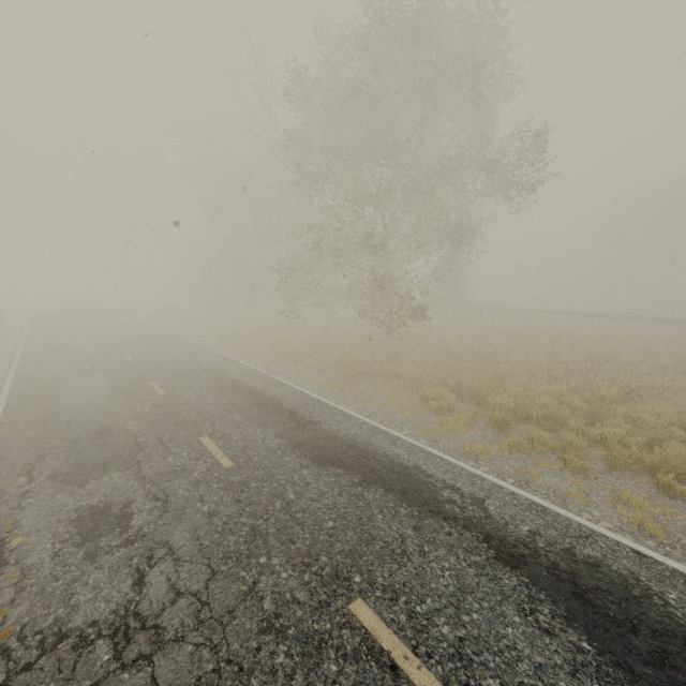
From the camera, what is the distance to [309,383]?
12.2 meters

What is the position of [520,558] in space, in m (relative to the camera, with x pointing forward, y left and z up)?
(4.38, -2.27, -2.76)

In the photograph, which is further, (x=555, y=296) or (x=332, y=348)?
(x=555, y=296)

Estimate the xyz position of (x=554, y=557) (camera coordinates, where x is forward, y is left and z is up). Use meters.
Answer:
(4.43, -2.73, -2.77)

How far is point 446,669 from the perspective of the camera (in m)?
3.11

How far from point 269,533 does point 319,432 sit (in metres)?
3.22

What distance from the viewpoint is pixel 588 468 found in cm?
682

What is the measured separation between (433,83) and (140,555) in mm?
16073

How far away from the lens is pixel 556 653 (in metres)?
3.26

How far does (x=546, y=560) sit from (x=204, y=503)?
487 cm

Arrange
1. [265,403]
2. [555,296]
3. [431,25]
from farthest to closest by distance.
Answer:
[555,296], [431,25], [265,403]

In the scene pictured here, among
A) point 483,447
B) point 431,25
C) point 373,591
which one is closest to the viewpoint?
point 373,591

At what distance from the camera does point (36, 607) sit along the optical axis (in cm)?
374

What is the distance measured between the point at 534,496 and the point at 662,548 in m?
1.63

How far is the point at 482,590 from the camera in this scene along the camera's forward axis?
3916mm

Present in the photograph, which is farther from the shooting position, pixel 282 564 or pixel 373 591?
pixel 282 564

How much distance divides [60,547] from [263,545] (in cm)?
269

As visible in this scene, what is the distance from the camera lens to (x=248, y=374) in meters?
12.5

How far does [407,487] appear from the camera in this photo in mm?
5855

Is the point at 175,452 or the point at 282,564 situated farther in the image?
the point at 175,452

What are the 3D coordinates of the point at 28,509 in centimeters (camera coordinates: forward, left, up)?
(529, 485, -257)
